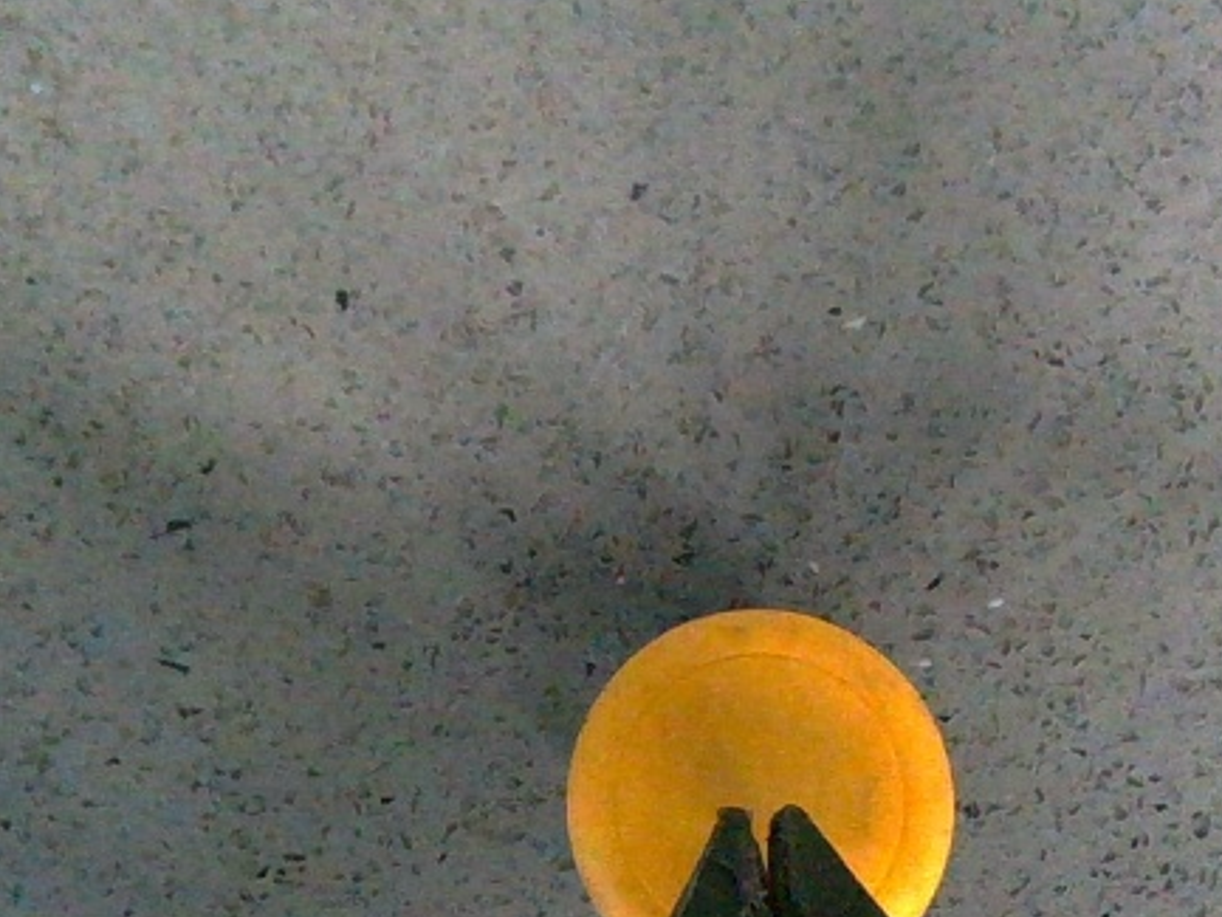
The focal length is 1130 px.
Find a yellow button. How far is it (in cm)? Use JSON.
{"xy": [757, 712], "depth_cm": 10.3}
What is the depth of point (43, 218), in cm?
19.6
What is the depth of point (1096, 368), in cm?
18.3
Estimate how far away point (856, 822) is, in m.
0.10
